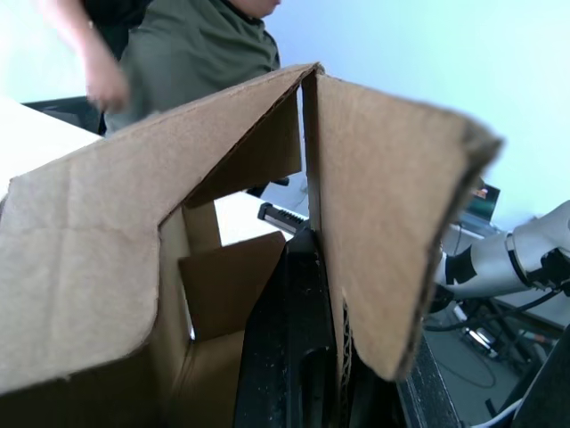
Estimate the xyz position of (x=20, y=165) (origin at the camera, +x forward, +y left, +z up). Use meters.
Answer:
(0.524, 0.400, 0.069)

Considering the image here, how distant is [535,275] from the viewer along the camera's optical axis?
1.158 ft

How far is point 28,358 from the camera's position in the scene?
7.0 centimetres

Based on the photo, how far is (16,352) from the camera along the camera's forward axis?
0.071 meters

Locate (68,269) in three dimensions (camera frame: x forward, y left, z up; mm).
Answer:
(78, 49, -13)

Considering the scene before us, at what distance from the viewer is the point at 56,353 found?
0.230 ft

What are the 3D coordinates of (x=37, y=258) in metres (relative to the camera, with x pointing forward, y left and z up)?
(0.080, 0.057, -0.011)

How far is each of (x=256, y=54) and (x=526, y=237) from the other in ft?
2.482

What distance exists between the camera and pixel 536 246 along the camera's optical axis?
35.4cm

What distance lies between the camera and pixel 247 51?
34.84 inches

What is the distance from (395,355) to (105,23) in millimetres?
1037

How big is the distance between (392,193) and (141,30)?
3.100 feet

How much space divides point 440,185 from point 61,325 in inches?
3.09

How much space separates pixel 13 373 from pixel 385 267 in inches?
2.97

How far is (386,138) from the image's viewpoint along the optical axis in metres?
0.063

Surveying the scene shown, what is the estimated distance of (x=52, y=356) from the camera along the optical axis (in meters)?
0.070

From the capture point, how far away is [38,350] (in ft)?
0.233

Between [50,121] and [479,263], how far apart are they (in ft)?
2.470
